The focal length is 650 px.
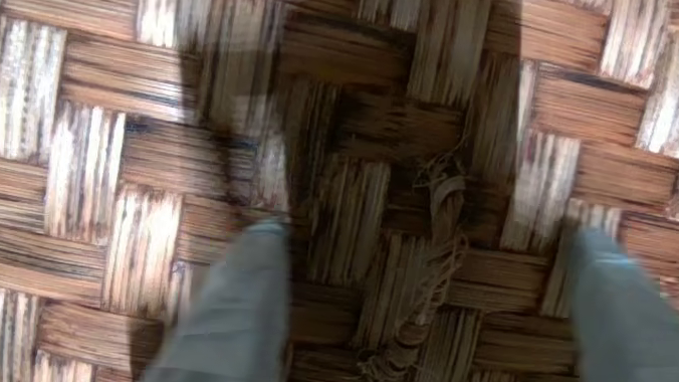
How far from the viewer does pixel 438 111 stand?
12.9 cm

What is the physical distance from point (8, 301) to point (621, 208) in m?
0.13

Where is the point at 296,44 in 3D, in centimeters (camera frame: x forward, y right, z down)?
(12.6, -0.8, -2.7)

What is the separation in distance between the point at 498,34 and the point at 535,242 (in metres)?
0.04

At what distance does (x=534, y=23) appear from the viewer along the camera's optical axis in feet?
0.42

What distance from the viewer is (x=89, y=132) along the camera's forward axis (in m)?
0.13

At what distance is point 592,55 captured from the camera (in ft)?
0.43

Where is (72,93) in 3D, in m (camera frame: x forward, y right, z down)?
(0.126, -0.050, -0.018)

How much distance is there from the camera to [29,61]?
126 mm

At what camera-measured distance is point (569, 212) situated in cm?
13.4

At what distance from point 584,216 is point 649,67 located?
1.29 inches

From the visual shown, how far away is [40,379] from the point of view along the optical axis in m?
0.14

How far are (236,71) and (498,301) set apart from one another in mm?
71

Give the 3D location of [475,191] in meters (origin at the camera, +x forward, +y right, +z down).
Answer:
(0.132, 0.028, 0.000)

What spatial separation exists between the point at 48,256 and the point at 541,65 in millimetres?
105

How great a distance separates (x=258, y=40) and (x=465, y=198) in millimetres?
50

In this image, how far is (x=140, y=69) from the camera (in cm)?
12.6

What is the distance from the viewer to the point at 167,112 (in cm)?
12.7
